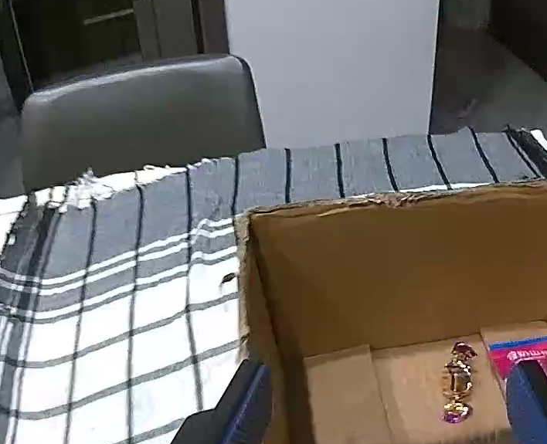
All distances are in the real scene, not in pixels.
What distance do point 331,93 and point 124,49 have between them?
2218 millimetres

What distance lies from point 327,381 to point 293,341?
38 mm

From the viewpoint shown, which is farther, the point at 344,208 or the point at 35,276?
the point at 35,276

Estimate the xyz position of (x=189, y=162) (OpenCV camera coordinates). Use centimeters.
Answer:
(-11.7, -8.1, 64.4)

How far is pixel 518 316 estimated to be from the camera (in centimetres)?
33.4

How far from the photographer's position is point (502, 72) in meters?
2.520

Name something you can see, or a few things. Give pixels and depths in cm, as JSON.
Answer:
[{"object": "cardboard box", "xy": [395, 255], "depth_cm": 28.8}, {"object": "checked cloth", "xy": [110, 295], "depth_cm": 45.4}]

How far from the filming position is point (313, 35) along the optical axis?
126.9 cm

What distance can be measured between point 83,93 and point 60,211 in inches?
6.90

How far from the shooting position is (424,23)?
1.242 m

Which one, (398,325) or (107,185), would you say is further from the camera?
(107,185)

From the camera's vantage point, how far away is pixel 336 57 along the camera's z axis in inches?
51.59

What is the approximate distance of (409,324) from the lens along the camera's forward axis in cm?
33.2

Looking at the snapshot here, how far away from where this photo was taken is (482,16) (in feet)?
9.981

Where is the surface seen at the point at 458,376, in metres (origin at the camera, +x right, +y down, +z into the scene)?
(0.128, 0.110, 0.305)

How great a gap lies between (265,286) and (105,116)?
456mm

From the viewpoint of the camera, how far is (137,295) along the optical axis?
447mm

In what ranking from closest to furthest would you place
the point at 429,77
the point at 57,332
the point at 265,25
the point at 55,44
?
1. the point at 57,332
2. the point at 265,25
3. the point at 429,77
4. the point at 55,44
